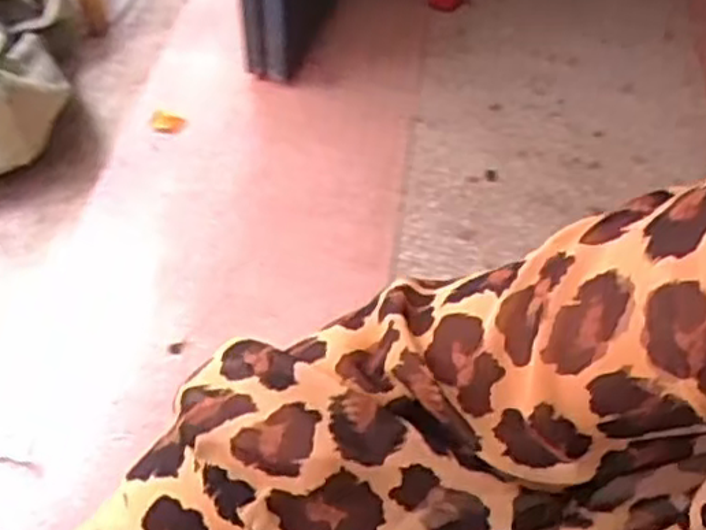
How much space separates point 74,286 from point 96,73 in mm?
530

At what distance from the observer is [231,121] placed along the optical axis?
4.926 ft

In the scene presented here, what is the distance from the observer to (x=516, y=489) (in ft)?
0.871

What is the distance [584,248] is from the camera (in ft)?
0.809

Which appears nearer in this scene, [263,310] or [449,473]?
[449,473]

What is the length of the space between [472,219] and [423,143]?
198 mm

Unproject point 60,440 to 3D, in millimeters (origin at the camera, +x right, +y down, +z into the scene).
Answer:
(-379, 228, 1078)

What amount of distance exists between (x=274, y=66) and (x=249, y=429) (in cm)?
137.3

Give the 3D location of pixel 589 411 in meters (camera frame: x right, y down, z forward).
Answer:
(0.068, 0.043, 0.242)

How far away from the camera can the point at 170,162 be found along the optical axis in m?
1.461

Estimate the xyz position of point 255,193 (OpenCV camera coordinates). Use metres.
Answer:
(-0.160, -0.114, 1.379)

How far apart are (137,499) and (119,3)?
186.1 cm

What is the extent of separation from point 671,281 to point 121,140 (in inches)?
54.75

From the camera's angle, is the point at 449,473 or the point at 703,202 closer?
the point at 703,202

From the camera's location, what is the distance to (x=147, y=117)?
1.560 metres

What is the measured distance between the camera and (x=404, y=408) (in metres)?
0.268

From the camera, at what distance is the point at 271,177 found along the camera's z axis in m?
1.402

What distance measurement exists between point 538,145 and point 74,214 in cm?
81.1

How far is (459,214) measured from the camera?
1.401m

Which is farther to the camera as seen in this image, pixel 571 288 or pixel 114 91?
pixel 114 91

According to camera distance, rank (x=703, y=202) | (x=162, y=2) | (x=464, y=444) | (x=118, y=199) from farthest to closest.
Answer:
(x=162, y=2)
(x=118, y=199)
(x=464, y=444)
(x=703, y=202)

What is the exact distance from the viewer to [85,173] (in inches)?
57.32

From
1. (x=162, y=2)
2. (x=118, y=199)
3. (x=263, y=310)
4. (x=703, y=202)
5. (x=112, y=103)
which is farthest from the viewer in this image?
(x=162, y=2)
